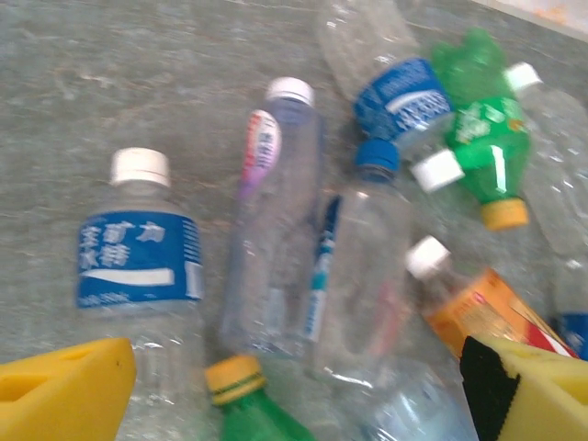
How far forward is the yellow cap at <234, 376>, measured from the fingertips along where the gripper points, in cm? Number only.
6.6
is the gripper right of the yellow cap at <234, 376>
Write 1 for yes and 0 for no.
1
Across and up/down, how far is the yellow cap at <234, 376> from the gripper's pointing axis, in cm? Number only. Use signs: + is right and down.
(-3.1, 8.5)
